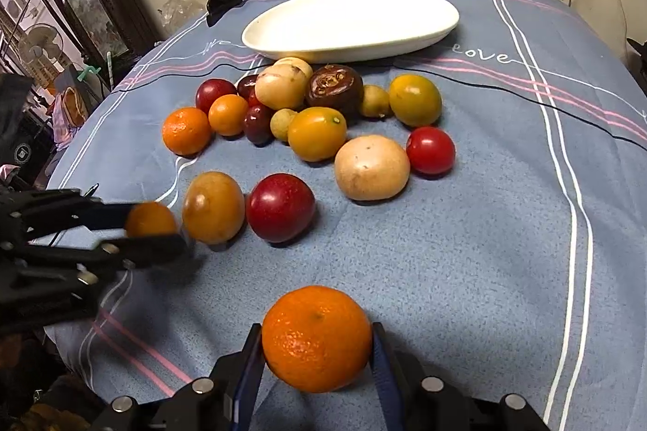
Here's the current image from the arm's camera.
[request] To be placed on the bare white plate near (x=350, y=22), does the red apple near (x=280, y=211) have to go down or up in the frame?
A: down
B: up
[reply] B: up
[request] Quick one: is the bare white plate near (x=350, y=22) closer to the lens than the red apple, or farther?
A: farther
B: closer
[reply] A: farther
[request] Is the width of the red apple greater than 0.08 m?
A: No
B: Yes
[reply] A: No
